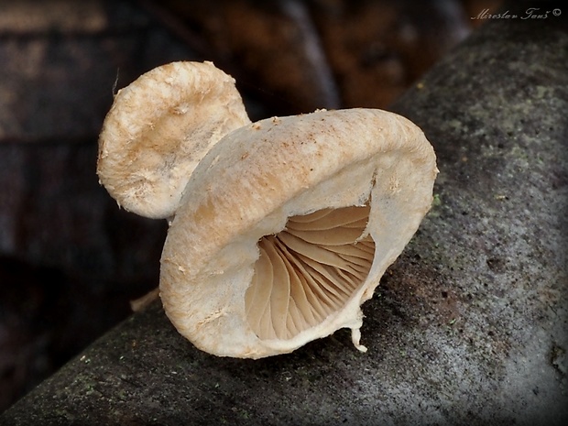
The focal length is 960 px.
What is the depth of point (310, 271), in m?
0.052
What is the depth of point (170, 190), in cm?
5.0
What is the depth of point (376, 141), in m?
0.044
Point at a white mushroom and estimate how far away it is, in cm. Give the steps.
Position in the image: (292, 227)
Edges: (171, 321), (419, 128)
Span in the image = sqrt((419 - 171)^2 + (321 - 128)^2) = 314 px
Real span: about 1.5 cm
Distance = focal length * real span / span in the image = 960 * 1.5 / 314 = 4.6 cm
